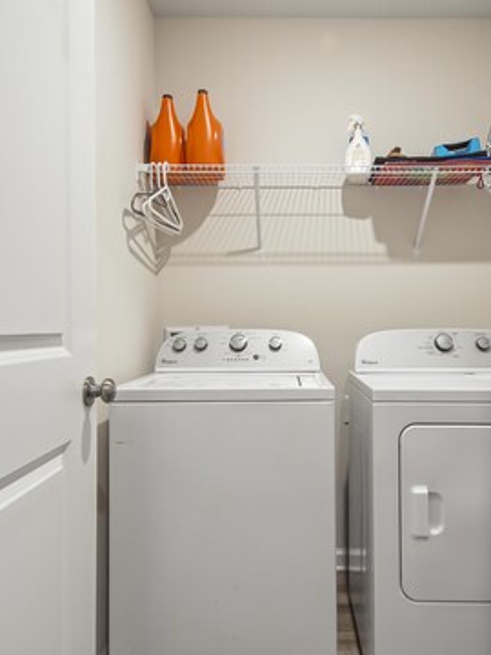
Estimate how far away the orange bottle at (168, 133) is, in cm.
202.1
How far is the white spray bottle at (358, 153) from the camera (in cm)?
208.2
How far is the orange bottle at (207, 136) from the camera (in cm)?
205.7
